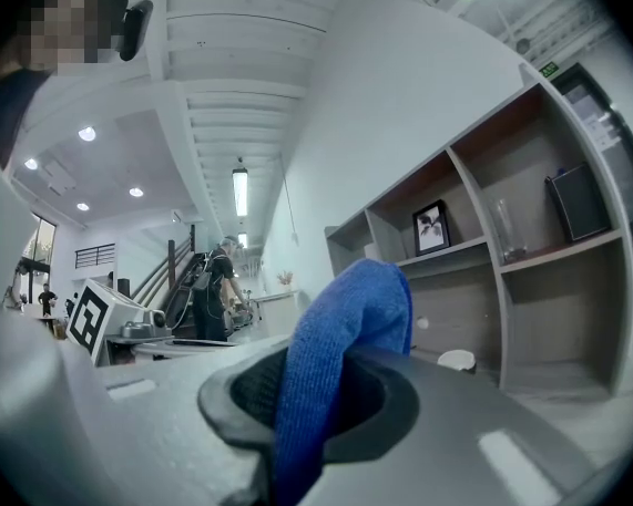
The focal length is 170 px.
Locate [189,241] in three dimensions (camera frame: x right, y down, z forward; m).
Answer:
(-4.083, -0.359, 4.591)

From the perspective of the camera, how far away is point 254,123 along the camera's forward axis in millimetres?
1584

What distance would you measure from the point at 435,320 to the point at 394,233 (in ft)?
1.117

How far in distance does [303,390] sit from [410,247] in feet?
1.988

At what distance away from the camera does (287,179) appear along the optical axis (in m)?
1.937

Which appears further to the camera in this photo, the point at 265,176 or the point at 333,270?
the point at 265,176

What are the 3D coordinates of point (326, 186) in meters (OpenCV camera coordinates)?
(0.070, -0.465, 1.123)

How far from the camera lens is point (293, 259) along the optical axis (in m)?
2.056

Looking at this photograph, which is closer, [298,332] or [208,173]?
[298,332]

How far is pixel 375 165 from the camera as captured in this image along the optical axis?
0.688 metres

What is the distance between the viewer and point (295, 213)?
70.71 inches

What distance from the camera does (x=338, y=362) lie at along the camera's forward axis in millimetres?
73

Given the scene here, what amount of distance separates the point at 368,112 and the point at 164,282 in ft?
15.451

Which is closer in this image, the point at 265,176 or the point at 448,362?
the point at 448,362

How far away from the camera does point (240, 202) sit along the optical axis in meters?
2.492

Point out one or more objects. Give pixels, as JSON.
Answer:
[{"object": "cup", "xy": [458, 359]}]

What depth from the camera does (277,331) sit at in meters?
1.348

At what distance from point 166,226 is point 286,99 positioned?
4.302 meters
